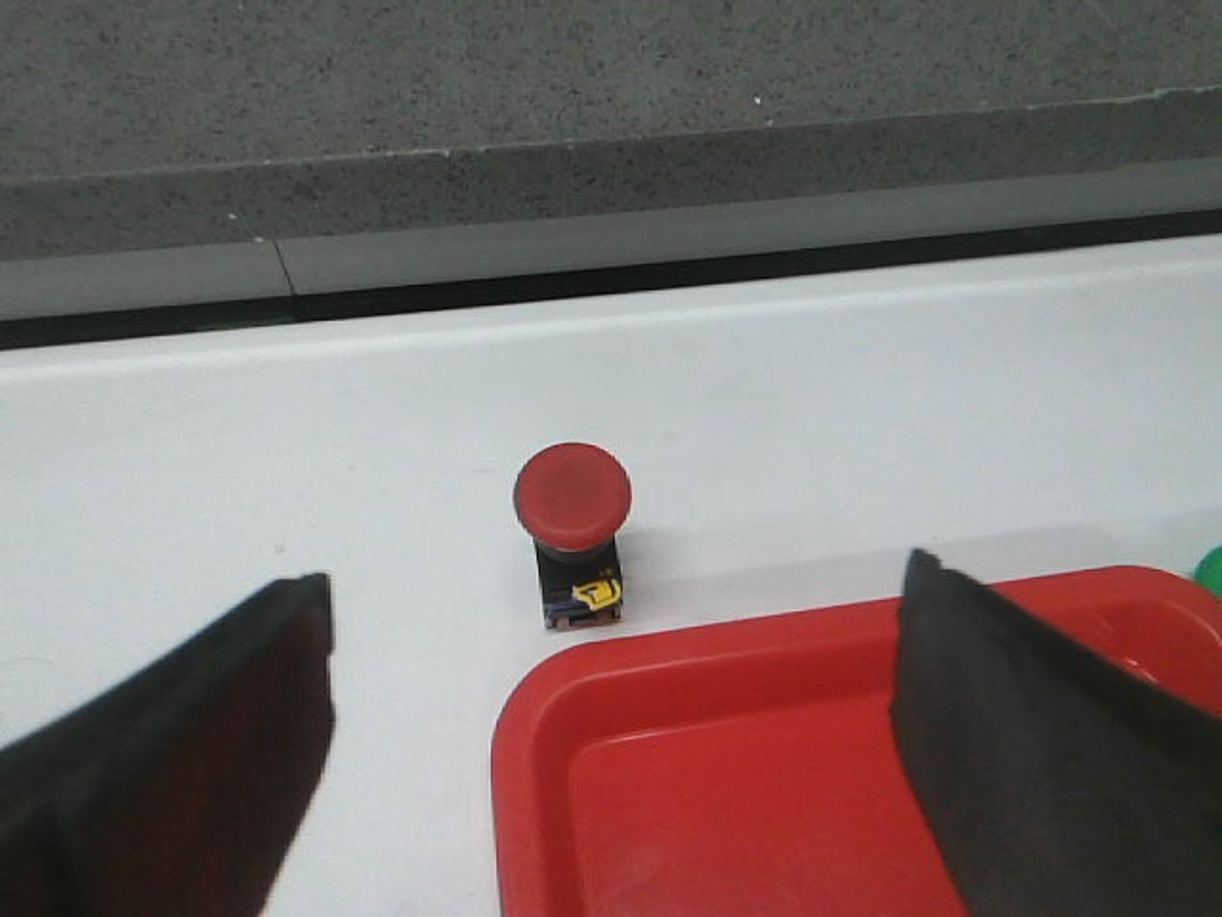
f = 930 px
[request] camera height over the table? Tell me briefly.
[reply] It's 0.34 m up.
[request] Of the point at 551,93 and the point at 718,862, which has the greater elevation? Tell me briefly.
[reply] The point at 551,93 is higher.
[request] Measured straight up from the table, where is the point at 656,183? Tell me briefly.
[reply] Its height is 0.07 m.
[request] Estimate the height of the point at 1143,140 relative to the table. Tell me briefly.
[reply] It's 0.07 m up.
